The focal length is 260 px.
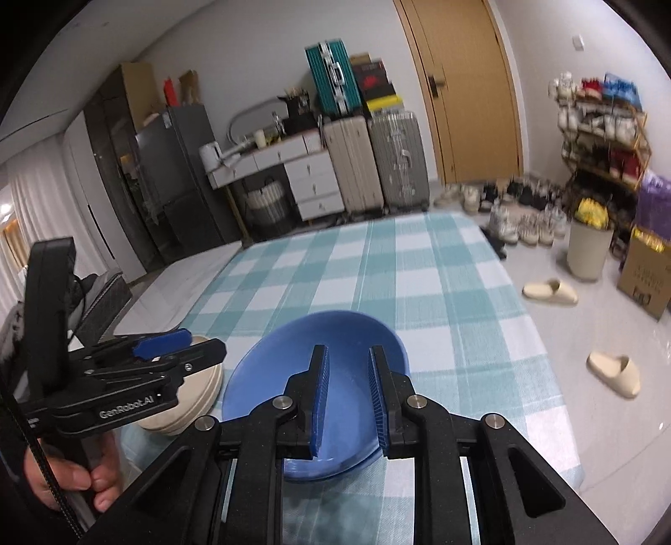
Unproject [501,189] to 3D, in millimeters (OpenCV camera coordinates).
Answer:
(1310, -861, 1770)

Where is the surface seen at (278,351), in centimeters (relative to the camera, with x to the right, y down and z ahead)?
(-7.6, 6.7, 27.2)

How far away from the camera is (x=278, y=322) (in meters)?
0.440

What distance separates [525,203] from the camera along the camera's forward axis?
4.924 feet

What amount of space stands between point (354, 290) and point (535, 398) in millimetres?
341

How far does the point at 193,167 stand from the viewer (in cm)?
167.9

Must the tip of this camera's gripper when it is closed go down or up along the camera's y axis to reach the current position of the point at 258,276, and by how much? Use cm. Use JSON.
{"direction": "up", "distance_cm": 7.1}

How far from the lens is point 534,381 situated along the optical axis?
0.750ft

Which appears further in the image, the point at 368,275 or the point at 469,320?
the point at 368,275

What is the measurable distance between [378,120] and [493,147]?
1250 mm

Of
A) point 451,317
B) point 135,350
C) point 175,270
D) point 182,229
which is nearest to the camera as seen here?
point 135,350

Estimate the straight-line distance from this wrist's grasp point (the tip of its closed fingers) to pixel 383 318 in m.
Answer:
0.262

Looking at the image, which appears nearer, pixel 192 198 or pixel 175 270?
pixel 175 270

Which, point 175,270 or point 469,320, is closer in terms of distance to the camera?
point 469,320

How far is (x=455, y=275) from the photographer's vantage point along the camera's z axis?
1.389 ft

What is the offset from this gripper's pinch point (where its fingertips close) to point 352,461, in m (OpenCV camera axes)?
(0.002, 0.074, 0.011)

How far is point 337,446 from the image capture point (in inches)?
8.87

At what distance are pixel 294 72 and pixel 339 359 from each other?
7.807 ft

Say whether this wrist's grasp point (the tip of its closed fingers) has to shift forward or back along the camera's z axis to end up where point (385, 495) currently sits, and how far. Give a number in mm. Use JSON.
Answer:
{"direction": "forward", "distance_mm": 56}

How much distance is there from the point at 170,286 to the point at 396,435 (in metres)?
1.205

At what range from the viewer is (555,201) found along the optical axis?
1349 mm

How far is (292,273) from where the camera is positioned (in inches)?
22.41

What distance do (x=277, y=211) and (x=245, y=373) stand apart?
1920mm

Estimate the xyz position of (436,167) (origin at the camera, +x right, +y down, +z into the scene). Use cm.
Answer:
(82.1, -113.0, 207.1)

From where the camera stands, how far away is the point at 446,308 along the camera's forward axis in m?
0.368

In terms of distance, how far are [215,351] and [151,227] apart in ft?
9.124

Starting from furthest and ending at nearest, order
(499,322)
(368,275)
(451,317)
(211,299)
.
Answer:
(211,299) > (368,275) > (451,317) > (499,322)
